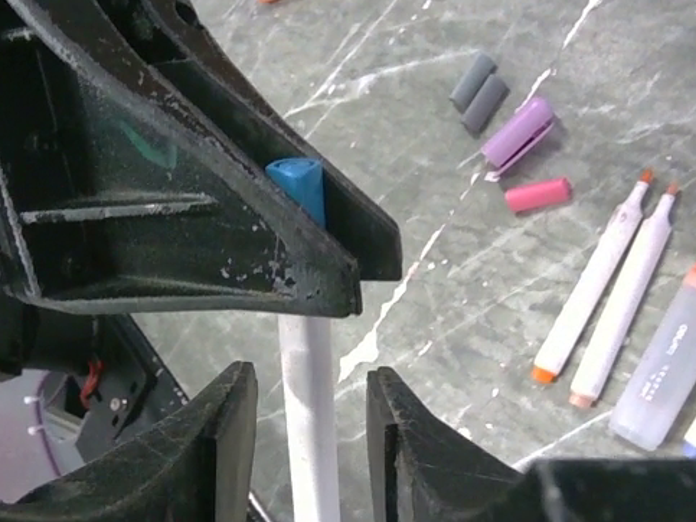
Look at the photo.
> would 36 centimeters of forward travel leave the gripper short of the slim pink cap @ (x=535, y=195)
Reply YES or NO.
NO
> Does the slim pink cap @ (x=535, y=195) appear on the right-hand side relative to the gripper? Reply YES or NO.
YES
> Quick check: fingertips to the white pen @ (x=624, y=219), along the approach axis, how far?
Approx. 5.3 inches
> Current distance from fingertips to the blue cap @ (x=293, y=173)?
Approx. 1.9 inches
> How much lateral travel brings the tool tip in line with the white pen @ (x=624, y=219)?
Right by 5.5 inches
